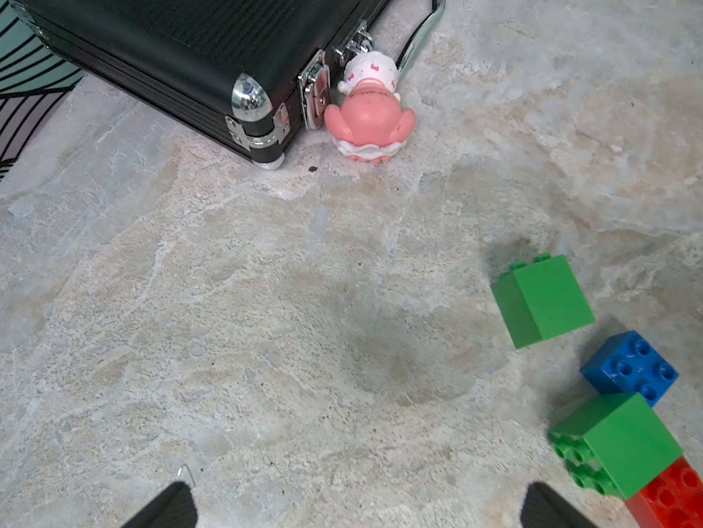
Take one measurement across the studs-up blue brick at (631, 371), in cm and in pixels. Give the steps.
Real size ≈ 3.2 cm
Opposite edges: (611, 393), (653, 348)
Apparent size = √((653 - 611)² + (393 - 348)²) = 62 px
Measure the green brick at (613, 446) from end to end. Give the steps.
Real size ≈ 5.1 cm
Opposite edges: (572, 477), (656, 415)
Apparent size = √((656 - 572)² + (477 - 415)²) = 104 px
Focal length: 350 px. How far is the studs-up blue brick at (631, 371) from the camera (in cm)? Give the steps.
Depth = focal length · real size / apparent size = 350 · 3.2 / 62 = 18.1 cm
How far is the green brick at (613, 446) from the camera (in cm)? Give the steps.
Depth = focal length · real size / apparent size = 350 · 5.1 / 104 = 17.2 cm
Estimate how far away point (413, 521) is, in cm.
18.6
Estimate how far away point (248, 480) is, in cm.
19.0
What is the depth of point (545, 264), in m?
0.195
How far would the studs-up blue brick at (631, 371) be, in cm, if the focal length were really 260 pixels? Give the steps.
Depth = focal length · real size / apparent size = 260 · 3.2 / 62 = 13.4 cm
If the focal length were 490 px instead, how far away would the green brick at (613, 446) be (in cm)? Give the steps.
Depth = focal length · real size / apparent size = 490 · 5.1 / 104 = 24.0 cm
